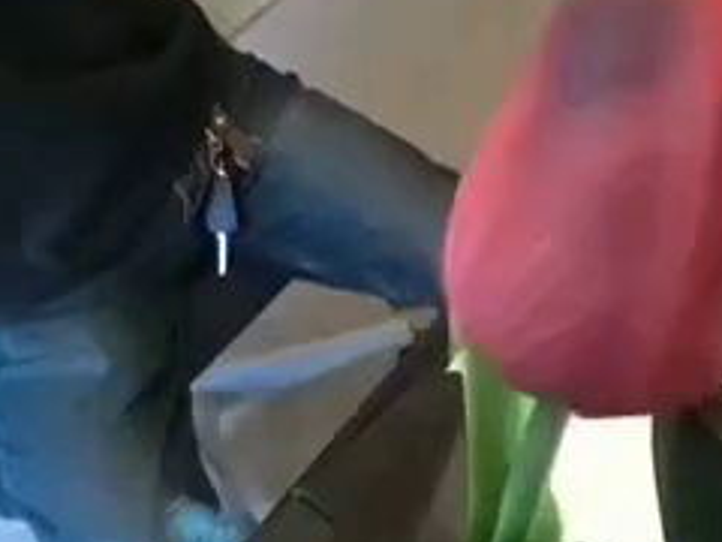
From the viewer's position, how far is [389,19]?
203.5 cm

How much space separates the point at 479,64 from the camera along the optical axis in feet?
6.051

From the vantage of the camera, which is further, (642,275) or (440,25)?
(440,25)

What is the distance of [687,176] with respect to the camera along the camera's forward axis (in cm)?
7.7

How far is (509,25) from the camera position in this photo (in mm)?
1896

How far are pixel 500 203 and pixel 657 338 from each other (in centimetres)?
1.8

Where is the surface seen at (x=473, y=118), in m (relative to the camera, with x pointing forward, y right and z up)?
(1.755, 0.209, 0.277)

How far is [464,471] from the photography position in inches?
3.70

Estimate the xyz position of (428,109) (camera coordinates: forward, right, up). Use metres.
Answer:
(1.809, 0.130, 0.301)

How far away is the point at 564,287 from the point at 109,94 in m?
0.556

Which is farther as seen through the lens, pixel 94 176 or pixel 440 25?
pixel 440 25

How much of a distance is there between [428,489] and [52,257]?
566mm

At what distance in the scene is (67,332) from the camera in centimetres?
63.9

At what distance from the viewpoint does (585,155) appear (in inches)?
3.12

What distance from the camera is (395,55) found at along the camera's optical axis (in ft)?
6.400

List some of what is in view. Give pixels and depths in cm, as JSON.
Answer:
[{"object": "red flower", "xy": [651, 170], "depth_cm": 7.7}]
